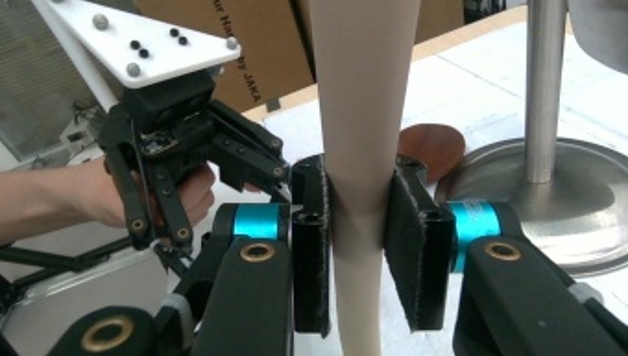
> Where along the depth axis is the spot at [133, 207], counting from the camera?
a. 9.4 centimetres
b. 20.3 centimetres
b
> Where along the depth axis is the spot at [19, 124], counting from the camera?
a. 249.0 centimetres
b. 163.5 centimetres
a
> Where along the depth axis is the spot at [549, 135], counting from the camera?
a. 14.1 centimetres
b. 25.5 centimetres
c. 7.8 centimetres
b
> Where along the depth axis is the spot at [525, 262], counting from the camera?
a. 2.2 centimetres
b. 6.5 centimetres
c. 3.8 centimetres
b
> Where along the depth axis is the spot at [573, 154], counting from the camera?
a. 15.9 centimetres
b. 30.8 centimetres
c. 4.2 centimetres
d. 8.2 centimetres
b
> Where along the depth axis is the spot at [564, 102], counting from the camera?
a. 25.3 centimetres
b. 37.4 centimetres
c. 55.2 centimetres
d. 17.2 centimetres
b
